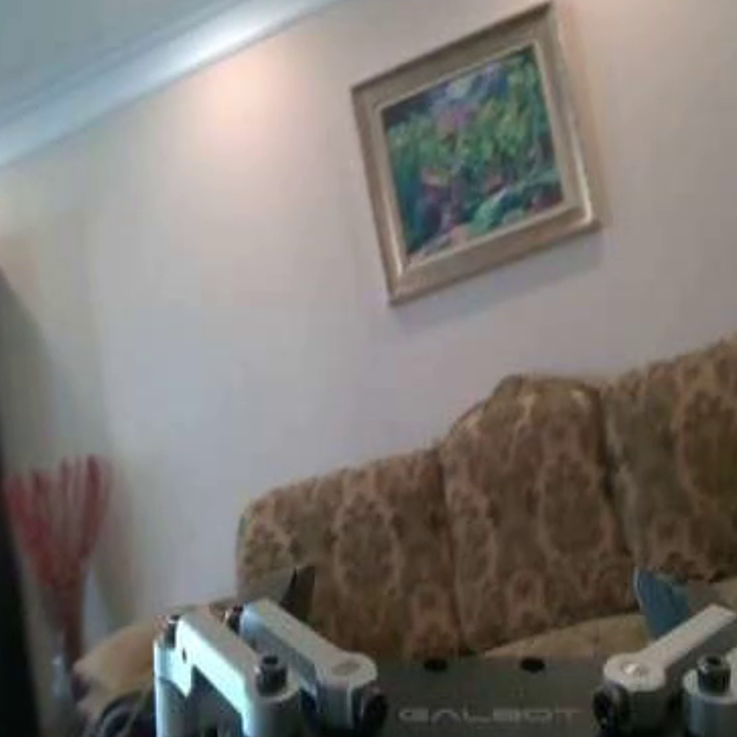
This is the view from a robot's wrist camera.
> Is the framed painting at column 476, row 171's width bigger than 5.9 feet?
No.
